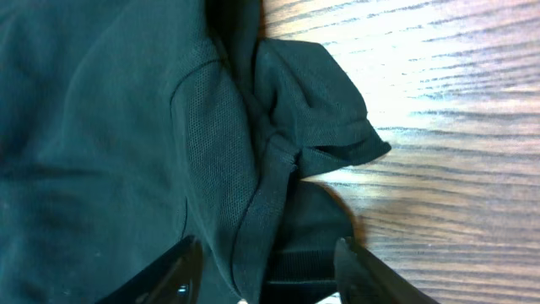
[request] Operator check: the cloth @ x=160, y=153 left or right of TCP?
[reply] left
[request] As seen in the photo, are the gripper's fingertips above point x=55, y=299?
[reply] Yes.
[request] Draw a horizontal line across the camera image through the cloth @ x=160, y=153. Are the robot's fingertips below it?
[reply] Yes.
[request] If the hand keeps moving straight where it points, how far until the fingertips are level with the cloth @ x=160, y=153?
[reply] 8.1 cm forward.
